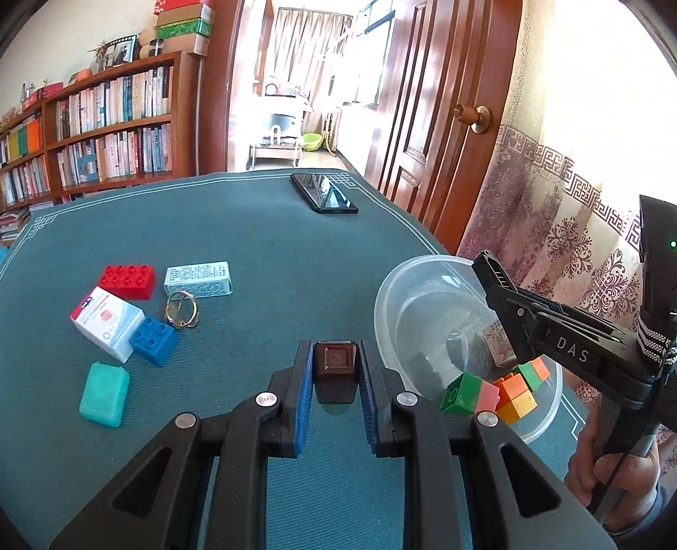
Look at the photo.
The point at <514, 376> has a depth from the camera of 18.9 centimetres.
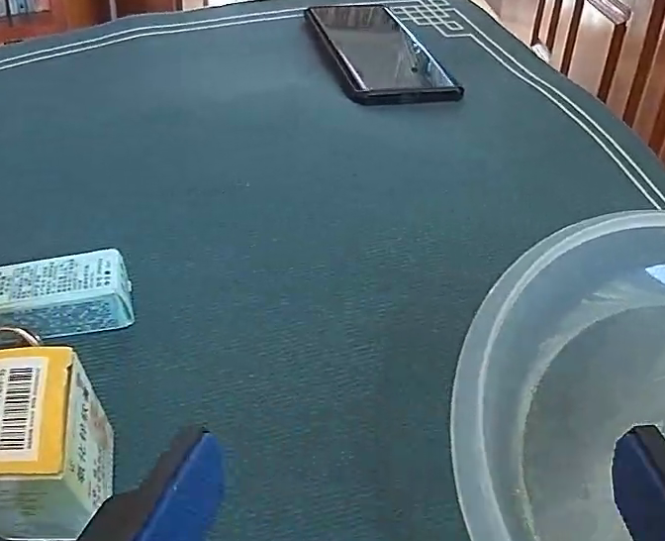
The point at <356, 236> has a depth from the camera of 28.7 centimetres.
